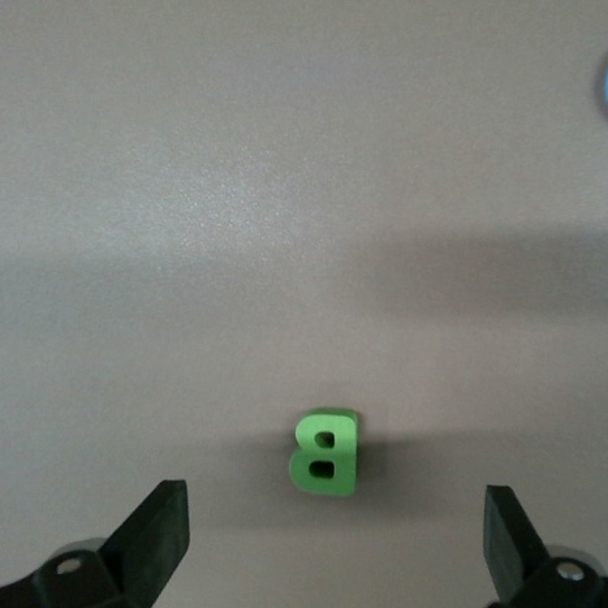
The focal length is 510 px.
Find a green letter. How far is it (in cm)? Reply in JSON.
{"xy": [322, 465], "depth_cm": 19.2}
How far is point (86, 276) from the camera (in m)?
0.190
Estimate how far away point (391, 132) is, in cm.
17.4
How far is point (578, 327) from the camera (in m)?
0.179
